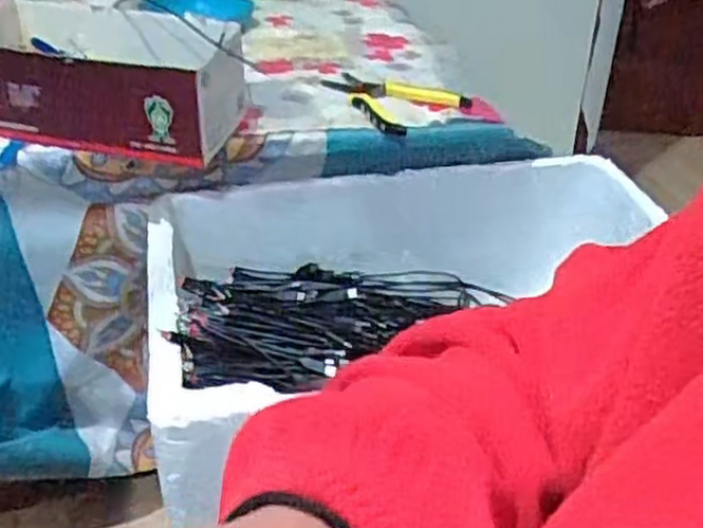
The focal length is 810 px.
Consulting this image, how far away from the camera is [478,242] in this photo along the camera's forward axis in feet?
3.092

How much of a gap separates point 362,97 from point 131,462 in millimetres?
523

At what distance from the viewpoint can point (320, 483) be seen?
0.872 ft

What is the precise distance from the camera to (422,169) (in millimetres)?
871

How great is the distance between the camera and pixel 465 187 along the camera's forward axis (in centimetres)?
89.7

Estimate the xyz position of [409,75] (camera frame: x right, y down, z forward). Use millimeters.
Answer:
(68, -221, 946)

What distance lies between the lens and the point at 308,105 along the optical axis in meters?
0.867

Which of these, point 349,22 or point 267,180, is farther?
point 349,22

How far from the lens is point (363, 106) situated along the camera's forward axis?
84.6 centimetres

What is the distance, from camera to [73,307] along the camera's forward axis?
0.887 meters

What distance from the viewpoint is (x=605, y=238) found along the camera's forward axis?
3.052ft

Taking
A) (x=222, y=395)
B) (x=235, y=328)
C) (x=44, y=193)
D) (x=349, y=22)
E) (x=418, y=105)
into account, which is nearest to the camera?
(x=222, y=395)

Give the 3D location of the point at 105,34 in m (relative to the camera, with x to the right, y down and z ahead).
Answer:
(-0.244, -0.228, 0.807)

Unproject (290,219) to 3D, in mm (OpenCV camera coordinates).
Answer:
(-67, -49, 886)

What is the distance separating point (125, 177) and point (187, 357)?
23.8 centimetres

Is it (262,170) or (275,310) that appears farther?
(262,170)

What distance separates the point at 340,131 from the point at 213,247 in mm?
192

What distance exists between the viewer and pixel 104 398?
0.973 metres

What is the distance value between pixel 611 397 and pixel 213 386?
40.5cm

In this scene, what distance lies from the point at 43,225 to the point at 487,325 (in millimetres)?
579

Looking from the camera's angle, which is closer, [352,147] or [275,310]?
[275,310]

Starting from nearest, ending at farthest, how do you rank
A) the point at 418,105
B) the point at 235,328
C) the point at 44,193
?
the point at 235,328 → the point at 44,193 → the point at 418,105

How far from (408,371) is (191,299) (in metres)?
0.376
